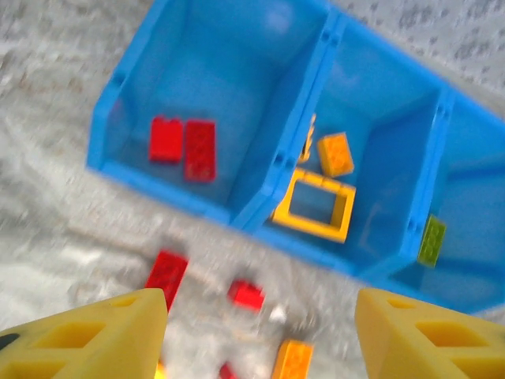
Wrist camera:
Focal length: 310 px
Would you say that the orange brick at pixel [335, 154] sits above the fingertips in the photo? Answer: Yes
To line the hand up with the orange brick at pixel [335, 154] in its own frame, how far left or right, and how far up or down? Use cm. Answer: Right 9.5 centimeters, then down 5.6 centimeters
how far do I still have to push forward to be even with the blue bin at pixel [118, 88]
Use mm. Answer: 170 millimeters
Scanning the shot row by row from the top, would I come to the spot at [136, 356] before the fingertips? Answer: No
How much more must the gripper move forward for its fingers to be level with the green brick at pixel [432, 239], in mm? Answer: 290 millimeters
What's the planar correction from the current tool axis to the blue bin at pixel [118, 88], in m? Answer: Left 0.106 meters, then up 0.041 meters
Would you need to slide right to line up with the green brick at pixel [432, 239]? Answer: Yes
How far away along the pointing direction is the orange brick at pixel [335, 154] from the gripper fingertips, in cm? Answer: 30.5 centimeters
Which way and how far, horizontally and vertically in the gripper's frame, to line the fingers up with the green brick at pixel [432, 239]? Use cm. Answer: Right 24.0 centimeters, then down 17.5 centimeters
